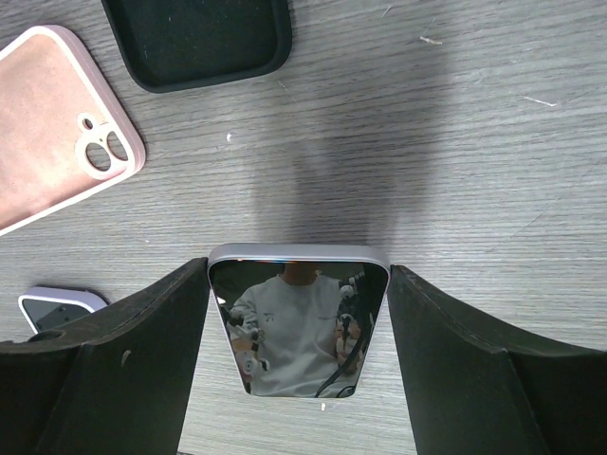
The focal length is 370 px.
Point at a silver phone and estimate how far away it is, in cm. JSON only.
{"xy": [300, 305], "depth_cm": 15.5}
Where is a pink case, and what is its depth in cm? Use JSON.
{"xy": [60, 108], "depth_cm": 19.2}
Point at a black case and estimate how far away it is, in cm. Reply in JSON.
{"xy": [180, 45], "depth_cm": 15.7}
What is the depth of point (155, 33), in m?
0.157
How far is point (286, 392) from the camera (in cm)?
20.0
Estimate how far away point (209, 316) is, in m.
0.243
